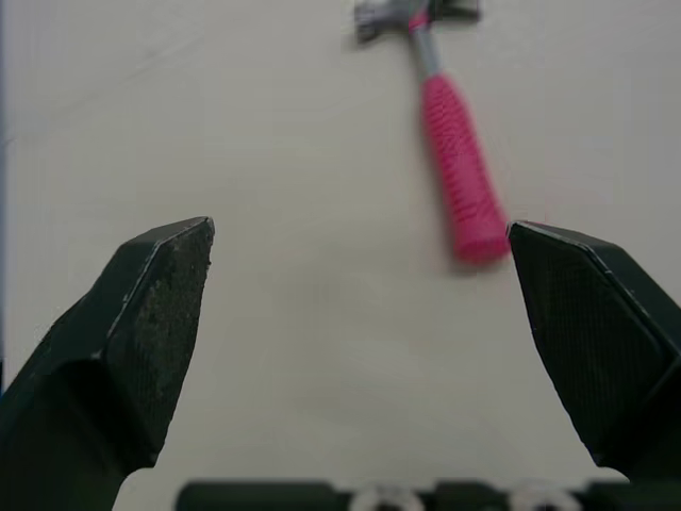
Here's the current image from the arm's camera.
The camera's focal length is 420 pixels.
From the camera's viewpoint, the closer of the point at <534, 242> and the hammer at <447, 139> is the point at <534, 242>.
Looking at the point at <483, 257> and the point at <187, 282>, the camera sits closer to the point at <187, 282>.
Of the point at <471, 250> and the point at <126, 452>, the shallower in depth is the point at <126, 452>.
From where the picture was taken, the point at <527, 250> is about 91 mm away.
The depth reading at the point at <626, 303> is 61 mm.
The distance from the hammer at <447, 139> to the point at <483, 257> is 68 mm.
